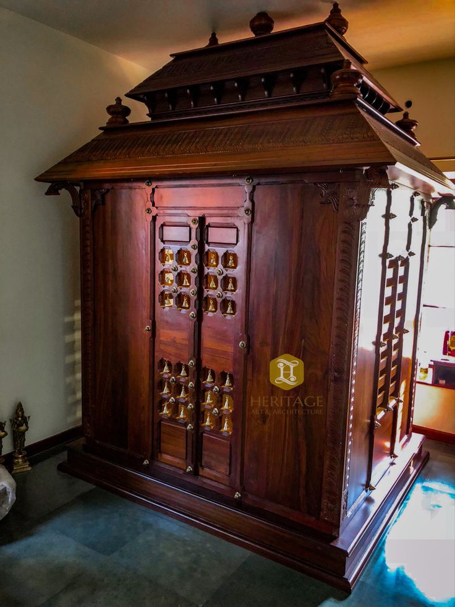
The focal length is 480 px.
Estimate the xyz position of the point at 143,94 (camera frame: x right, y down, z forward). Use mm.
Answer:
(-455, -1132, 2588)

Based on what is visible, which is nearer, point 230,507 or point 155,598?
point 155,598

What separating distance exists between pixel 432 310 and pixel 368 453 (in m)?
1.64

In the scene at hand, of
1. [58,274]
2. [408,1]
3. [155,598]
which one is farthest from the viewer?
[58,274]

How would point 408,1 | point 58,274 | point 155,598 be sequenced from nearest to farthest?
point 155,598
point 408,1
point 58,274

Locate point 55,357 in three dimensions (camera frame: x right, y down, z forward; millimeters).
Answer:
(-1145, 358, 3166)

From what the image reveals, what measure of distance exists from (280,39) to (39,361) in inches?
91.3

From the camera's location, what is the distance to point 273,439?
221 cm

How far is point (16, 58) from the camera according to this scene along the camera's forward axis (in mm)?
2719

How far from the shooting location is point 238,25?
268 centimetres

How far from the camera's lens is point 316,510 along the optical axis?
83.7 inches

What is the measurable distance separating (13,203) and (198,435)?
5.63ft

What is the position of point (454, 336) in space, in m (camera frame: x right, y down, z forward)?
(1.65, 0.24, 3.46)

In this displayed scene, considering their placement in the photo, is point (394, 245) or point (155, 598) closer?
point (155, 598)

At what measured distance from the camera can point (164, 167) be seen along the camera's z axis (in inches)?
87.8

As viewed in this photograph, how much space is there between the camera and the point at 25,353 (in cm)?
296

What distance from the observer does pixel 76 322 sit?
10.8ft

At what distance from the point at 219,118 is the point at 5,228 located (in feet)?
4.65

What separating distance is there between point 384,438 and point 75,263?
2.25 m

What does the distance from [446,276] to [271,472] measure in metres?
2.15

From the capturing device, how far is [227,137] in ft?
7.07

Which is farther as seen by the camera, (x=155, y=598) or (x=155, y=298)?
(x=155, y=298)

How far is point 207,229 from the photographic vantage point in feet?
7.54
